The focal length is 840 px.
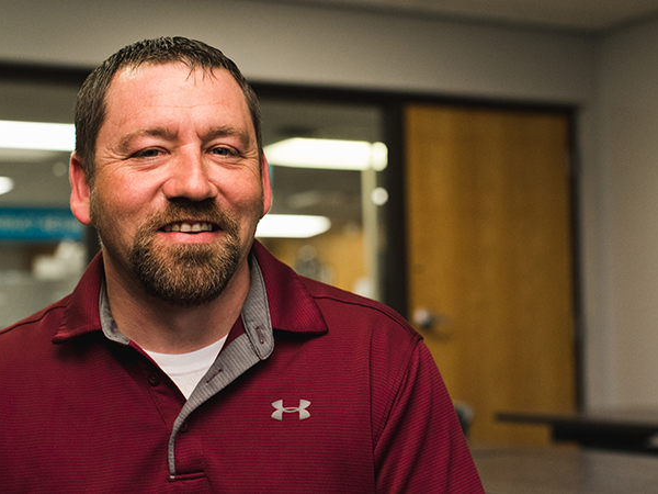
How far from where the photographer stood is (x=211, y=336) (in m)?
1.21

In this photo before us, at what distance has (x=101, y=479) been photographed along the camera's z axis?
3.44 ft

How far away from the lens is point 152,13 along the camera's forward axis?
12.3 feet

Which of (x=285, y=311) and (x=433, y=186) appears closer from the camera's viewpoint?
(x=285, y=311)

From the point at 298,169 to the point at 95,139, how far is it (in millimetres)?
3121

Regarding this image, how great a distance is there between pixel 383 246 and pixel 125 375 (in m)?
3.30

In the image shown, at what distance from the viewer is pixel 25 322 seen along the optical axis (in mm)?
1211

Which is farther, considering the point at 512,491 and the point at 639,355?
the point at 639,355

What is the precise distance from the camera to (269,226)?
13.8ft

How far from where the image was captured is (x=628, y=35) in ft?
15.2

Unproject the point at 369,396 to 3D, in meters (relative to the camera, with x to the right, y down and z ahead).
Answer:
(0.05, 0.20, 1.13)

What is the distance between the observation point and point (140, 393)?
1.10 m

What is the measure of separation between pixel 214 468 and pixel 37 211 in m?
2.96

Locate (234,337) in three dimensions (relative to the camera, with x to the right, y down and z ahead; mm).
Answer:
(-132, 126, 1168)

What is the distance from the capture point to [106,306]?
123cm

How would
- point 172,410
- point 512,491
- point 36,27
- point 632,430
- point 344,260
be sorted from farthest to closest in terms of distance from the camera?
point 344,260
point 36,27
point 632,430
point 512,491
point 172,410

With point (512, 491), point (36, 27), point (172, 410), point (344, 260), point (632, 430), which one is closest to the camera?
point (172, 410)

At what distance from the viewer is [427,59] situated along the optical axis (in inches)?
171

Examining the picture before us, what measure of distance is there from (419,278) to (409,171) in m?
0.55

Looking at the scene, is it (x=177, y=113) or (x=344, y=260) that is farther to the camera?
(x=344, y=260)

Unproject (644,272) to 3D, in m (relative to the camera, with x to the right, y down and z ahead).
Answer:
(1.67, 0.14, 4.53)

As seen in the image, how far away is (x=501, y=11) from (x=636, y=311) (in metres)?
1.74

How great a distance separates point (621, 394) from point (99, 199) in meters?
4.07
